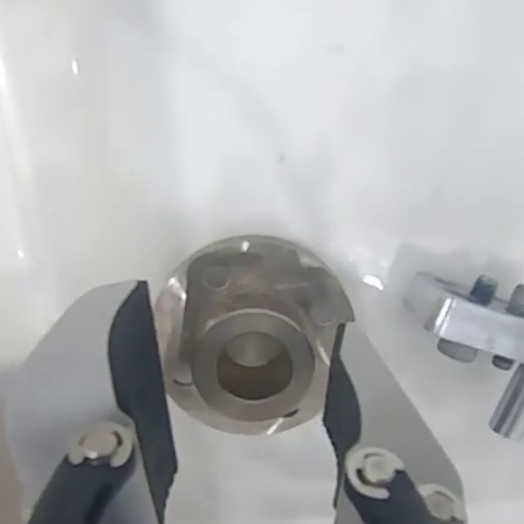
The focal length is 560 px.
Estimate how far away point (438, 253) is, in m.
0.145
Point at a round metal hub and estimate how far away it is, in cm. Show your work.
Position in the image: (253, 278)
Edges: (212, 426), (279, 238)
Apparent span = sqrt((279 - 212)^2 + (426 - 238)^2) = 200 px
True span ≈ 4.9 cm
Distance = focal length * true span / apparent span = 560 * 4.9 / 200 = 13.7 cm
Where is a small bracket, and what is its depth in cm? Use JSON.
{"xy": [499, 336], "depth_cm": 12.6}
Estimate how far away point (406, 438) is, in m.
0.098
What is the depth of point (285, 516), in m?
0.170
